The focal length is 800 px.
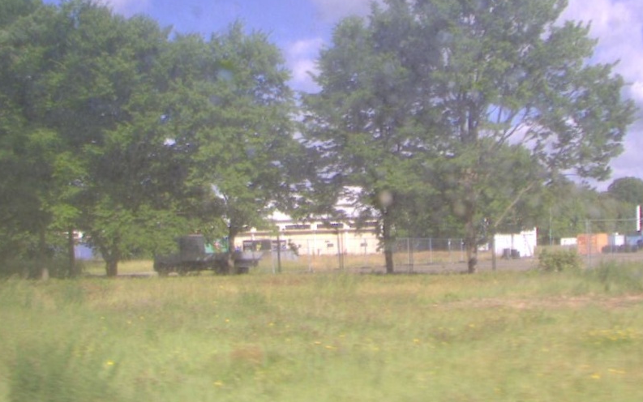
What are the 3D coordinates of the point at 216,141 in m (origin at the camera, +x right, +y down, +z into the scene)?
(-3.82, -2.07, 29.24)

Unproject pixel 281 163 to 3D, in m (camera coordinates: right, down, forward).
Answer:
(-1.75, -1.55, 35.03)

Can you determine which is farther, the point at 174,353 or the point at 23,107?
the point at 23,107

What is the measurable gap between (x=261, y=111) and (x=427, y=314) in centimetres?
1702

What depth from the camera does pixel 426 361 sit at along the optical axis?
30.4 ft

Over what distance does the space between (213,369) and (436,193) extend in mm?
15552

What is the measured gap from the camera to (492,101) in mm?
23487

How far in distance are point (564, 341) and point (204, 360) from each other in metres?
4.93

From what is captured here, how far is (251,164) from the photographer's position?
29.5m

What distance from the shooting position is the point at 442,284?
74.1ft

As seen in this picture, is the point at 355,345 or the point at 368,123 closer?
the point at 355,345

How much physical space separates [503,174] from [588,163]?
2.77 m

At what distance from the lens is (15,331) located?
10.4m

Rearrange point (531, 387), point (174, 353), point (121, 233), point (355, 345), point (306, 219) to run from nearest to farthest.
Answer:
1. point (531, 387)
2. point (174, 353)
3. point (355, 345)
4. point (121, 233)
5. point (306, 219)

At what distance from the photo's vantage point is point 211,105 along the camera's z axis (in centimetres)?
2999

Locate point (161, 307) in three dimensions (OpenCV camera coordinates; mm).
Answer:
(-3058, 1961, 15116)

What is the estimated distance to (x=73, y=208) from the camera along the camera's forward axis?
97.8 ft

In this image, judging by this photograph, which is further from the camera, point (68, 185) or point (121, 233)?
point (68, 185)

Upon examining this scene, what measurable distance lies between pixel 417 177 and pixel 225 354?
15423 millimetres

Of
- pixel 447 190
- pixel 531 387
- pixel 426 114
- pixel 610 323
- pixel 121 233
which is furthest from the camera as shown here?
pixel 121 233

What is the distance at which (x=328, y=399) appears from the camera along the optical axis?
23.3 ft

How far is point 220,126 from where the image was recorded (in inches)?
1192

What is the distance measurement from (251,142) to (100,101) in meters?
6.18
